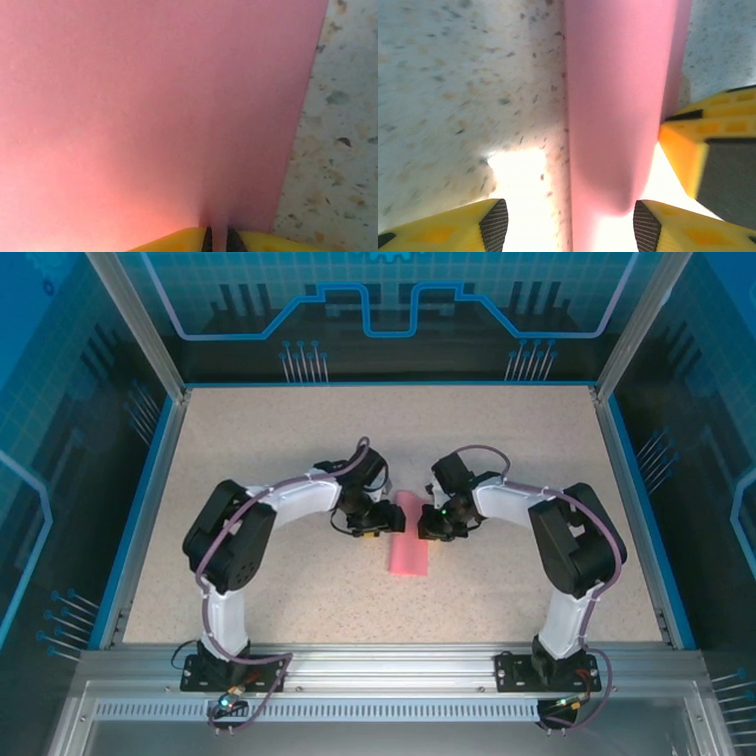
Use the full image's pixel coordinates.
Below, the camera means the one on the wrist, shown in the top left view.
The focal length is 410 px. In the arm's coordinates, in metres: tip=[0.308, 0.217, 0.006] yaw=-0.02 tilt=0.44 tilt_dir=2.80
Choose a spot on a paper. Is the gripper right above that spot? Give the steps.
Paper: pixel (92, 28)
Going straight down, the gripper lands at: (225, 247)
Error right in the image ≈ -0.026 m
Error up in the image ≈ 0.048 m
Image right, in the arm's axes = (cos(yaw), sin(yaw)) = (cos(-0.02), sin(-0.02)) = (1.000, -0.020)
Image up, in the arm's axes = (-sin(yaw), cos(yaw)) = (0.020, 1.000)
Move = error right * image right + error up * image up = -0.026 * (1.000, -0.020) + 0.048 * (0.020, 1.000) = (-0.025, 0.049) m
Goal = tip + move = (0.308, 0.217) + (-0.025, 0.049) = (0.283, 0.266) m
Length of the move = sqrt((-0.025)^2 + 0.049^2) = 0.055 m
Lined up (within 0.02 m)? 0.055 >= 0.02, so no
